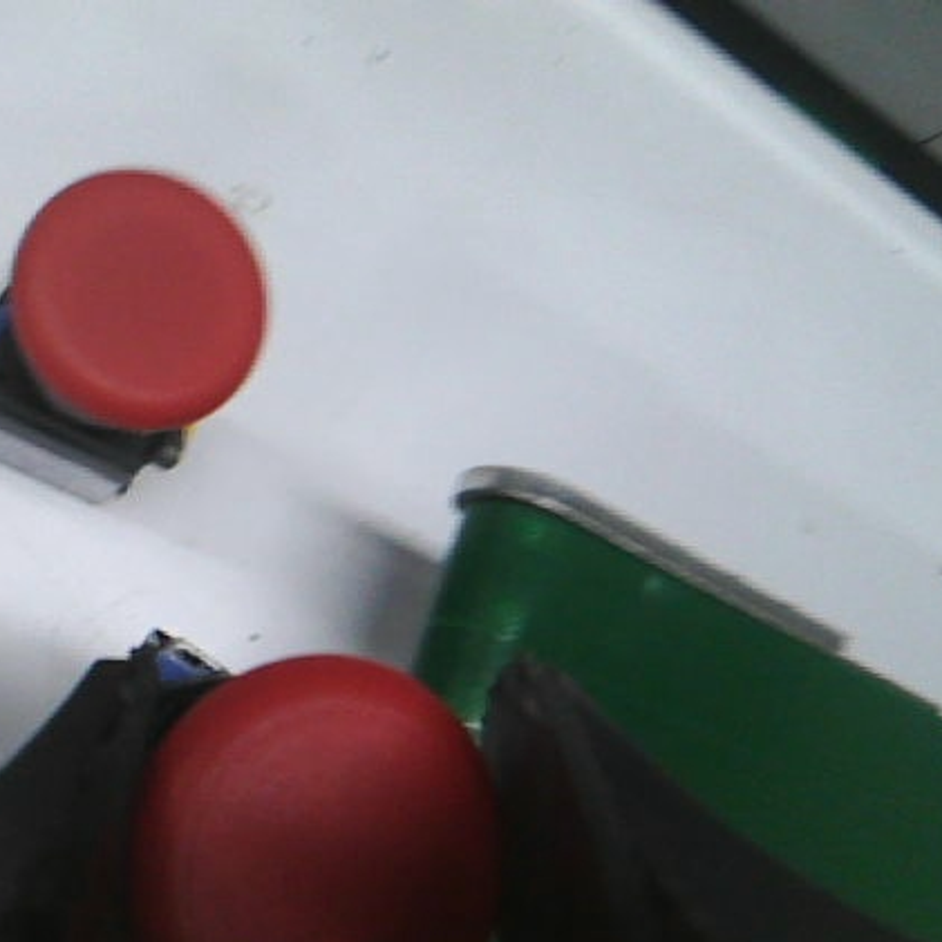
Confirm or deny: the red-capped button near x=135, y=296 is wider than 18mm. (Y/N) Y
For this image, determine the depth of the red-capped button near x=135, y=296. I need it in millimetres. Measured from the camera, the red-capped button near x=135, y=296 is 162mm away.
